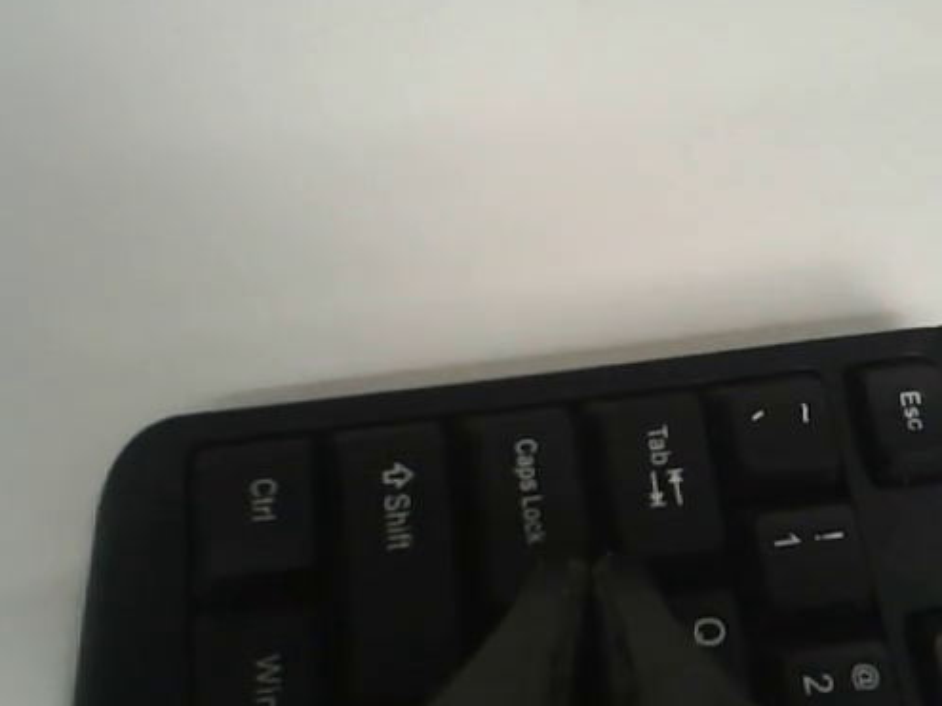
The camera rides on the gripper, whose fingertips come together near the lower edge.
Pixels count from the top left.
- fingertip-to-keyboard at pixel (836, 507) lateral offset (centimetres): 3.6 to the right
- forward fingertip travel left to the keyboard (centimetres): 1.9
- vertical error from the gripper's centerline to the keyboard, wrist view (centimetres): 1.4 up
